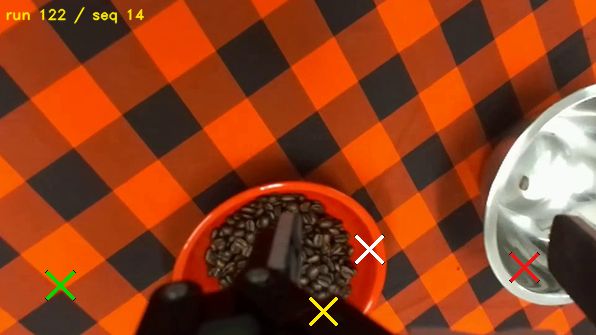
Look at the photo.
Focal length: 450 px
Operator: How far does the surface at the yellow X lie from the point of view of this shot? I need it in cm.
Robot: The camera is 9.4 cm from the surface at the yellow X.
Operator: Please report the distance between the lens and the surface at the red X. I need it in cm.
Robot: Somewhere near 39.2 cm.
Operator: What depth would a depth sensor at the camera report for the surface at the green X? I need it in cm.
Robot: 35.9 cm.
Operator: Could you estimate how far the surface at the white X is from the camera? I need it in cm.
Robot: The camera is 35.3 cm from the surface at the white X.
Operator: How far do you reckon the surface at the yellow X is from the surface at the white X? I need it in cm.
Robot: It's about 26.6 cm.
